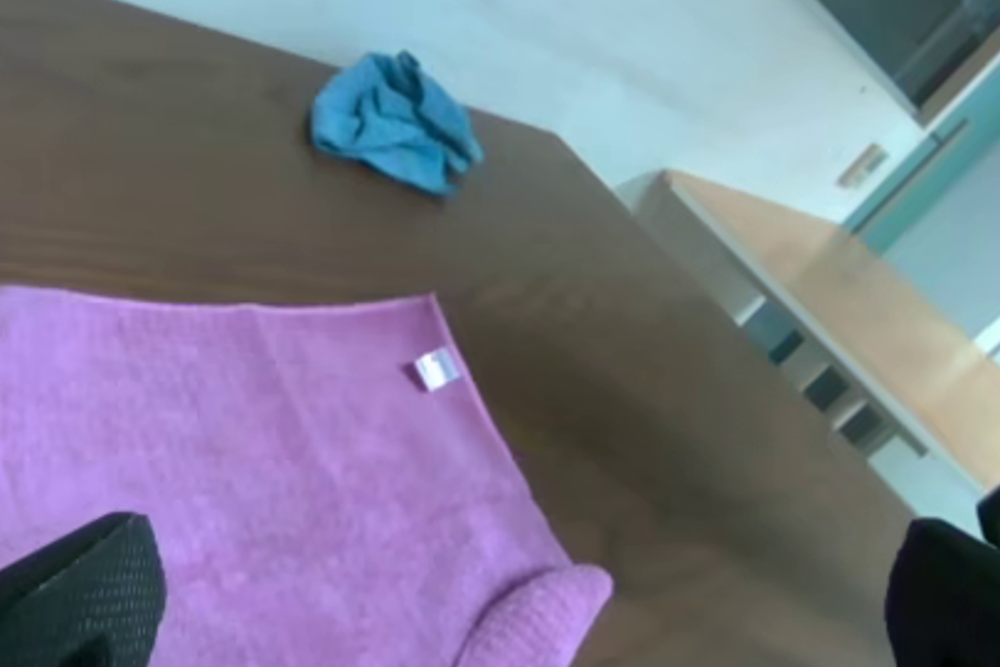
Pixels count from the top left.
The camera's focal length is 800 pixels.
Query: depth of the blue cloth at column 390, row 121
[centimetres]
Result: 69.7 centimetres, roughly.
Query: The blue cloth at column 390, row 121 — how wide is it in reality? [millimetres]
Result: I'd put it at 143 millimetres.
